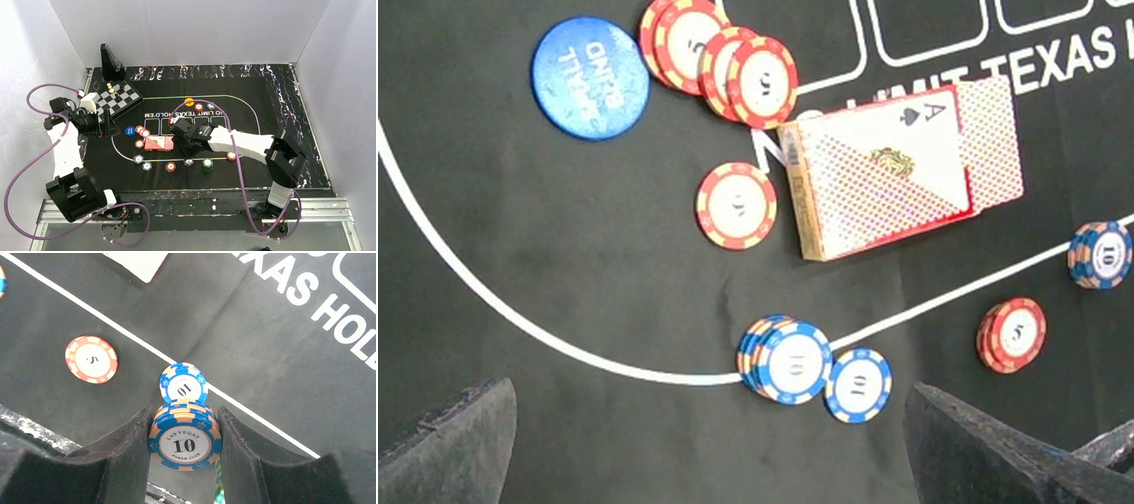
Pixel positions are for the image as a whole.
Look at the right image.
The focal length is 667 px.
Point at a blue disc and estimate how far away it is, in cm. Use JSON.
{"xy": [590, 78], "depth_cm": 27.5}
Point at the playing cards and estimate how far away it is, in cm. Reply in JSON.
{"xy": [899, 160], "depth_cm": 31.5}
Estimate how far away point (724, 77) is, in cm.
29.0
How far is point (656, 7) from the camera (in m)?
0.278
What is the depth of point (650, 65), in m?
0.281
